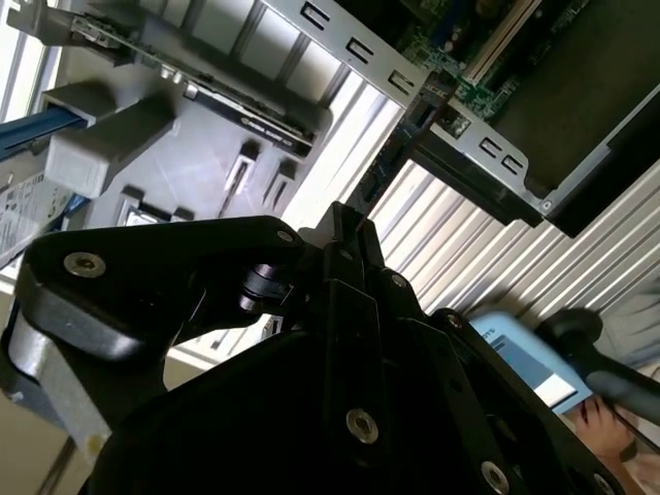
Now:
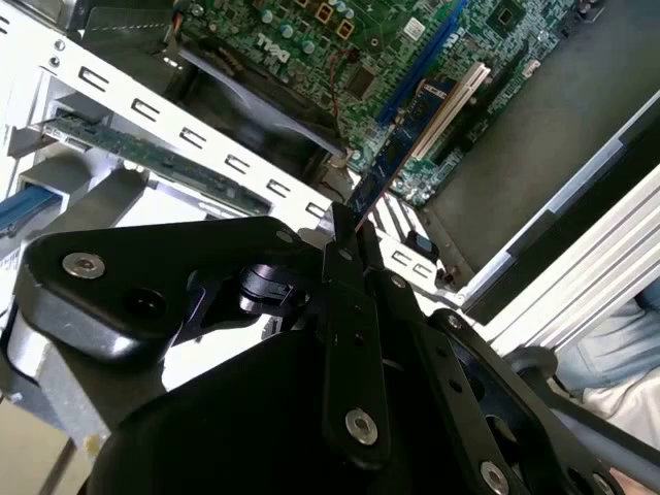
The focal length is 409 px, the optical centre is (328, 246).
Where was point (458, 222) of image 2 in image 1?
[521, 147]
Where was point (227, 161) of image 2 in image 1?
[303, 11]
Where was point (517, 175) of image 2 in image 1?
[595, 86]
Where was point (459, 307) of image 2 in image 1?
[544, 218]
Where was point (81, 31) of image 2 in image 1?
out of view
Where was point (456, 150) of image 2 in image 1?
[513, 76]
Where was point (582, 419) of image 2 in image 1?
[636, 381]
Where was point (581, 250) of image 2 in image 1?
[637, 197]
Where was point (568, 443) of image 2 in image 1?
on the gripper
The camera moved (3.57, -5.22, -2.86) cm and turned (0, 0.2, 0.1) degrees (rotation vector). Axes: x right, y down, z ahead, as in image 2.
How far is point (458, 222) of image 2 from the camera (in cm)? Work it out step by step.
Match in image 1: (521, 147)
Lens distortion: small
Without the rotation = (521, 147) rotated by (0, -0.2, -0.1) degrees = (519, 147)
Parallax in y = 147 - 222 = -75 px
Pixels from centre = 147 - 246 = -99 px
Depth = (focal length * move down - pixels from centre * move ahead) / parallax = (409 * (-5.22) - (-99) * (-2.86)) / (-75) = (-2134.98 - 283.14) / (-75) = -2418.12 / (-75) = 32.2 cm
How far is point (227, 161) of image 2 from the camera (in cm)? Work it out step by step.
Match in image 1: (303, 11)
Lens distortion: small
Without the rotation = (303, 11) rotated by (0, -0.2, -0.1) degrees = (301, 11)
Parallax in y = 11 - 161 = -150 px
Pixels from centre = 11 - 246 = -235 px
Depth = (focal length * move down - pixels from centre * move ahead) / parallax = (409 * (-5.22) - (-235) * (-2.86)) / (-150) = (-2134.98 - 672.1) / (-150) = -2807.08 / (-150) = 18.7 cm
